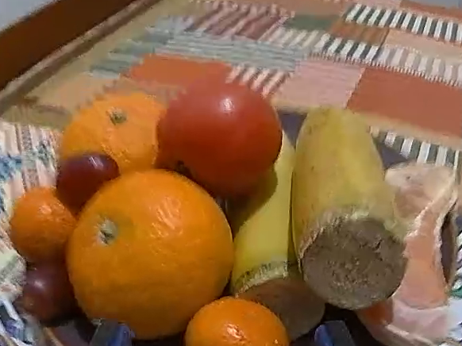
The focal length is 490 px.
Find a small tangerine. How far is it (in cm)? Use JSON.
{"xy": [237, 345], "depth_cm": 15.0}
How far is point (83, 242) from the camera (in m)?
0.172
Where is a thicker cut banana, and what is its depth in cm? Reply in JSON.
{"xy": [340, 214], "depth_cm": 14.3}
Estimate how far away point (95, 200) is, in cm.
18.2
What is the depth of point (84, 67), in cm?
87.8
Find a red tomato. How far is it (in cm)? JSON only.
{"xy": [219, 139], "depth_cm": 18.4}
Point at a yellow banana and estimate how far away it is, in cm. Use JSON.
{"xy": [265, 230], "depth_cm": 18.5}
